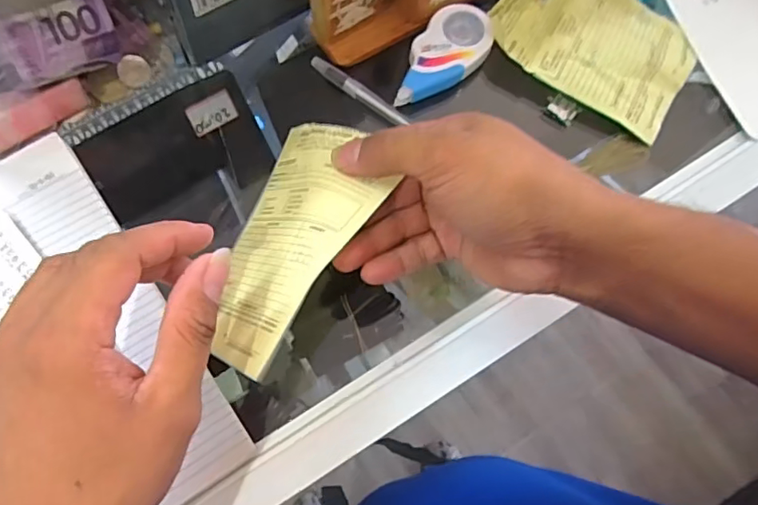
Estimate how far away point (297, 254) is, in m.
0.299
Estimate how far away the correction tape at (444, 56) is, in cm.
39.2
